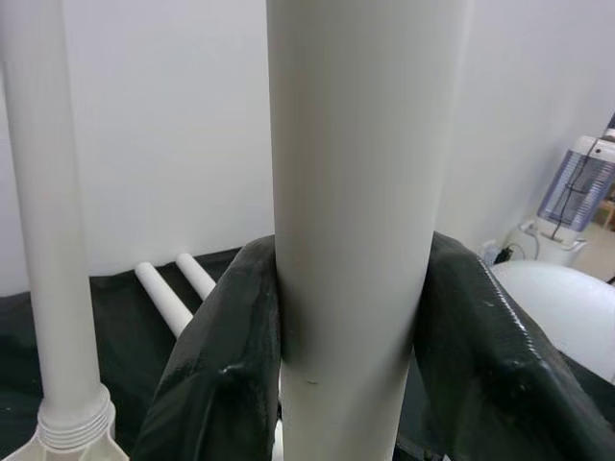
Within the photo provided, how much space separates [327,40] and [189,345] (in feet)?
0.165

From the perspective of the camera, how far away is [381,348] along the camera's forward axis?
7.5cm

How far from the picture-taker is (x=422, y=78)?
59 mm

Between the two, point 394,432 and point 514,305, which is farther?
point 394,432

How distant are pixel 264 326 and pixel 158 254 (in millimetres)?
543

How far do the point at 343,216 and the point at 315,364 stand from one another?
32 millimetres

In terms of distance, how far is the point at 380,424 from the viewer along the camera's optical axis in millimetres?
85

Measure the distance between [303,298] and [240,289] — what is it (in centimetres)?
1.2

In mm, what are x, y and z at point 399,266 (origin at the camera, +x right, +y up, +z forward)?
(15, -7, 68)

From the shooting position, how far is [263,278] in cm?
7.3

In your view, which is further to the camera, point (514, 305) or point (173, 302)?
point (173, 302)

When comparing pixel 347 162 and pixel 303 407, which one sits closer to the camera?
pixel 347 162

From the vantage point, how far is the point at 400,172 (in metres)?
0.062

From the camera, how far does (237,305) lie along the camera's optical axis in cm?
6.4

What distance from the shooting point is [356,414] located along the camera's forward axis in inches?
3.22

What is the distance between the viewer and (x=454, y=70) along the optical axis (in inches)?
2.49

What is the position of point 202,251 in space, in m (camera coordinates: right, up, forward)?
(-0.169, -0.039, 0.606)

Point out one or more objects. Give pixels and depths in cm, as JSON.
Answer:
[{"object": "white table leg", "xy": [352, 192], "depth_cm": 6.2}]
